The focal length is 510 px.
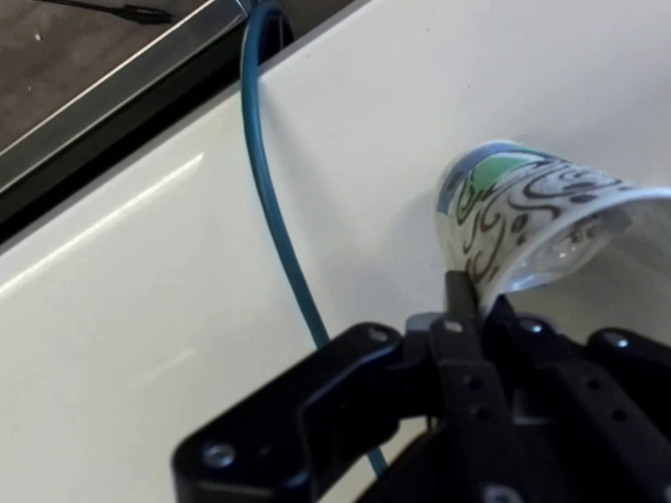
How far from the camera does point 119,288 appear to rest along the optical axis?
0.33 m

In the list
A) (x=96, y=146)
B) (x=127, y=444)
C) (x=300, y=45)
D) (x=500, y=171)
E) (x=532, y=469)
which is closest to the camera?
(x=532, y=469)

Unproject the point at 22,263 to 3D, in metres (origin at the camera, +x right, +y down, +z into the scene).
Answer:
(-0.181, 0.007, 0.312)

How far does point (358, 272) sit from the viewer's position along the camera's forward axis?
0.34 meters

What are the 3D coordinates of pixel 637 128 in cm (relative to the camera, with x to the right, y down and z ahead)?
(18.9, -7.7, 31.0)

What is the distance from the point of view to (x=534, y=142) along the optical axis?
0.31m

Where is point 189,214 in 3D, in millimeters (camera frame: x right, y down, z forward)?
(-85, -22, 307)

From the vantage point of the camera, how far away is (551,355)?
11.1cm

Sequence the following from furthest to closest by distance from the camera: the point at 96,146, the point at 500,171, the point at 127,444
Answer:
the point at 127,444, the point at 96,146, the point at 500,171

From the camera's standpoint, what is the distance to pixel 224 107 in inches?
11.08

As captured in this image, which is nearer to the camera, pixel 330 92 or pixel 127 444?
pixel 330 92

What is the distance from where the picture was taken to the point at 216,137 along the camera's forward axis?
0.29m

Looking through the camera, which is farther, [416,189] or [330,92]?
[416,189]

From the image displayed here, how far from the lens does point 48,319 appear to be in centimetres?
33.1

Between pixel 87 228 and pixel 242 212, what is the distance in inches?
3.47

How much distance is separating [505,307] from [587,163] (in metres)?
0.22

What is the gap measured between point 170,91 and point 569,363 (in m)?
0.30

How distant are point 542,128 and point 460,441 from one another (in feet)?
0.88

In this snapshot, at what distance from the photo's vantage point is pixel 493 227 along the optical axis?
0.522ft

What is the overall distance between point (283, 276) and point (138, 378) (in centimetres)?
12.6

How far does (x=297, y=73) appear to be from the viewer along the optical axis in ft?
0.90

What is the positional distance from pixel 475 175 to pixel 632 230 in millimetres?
66
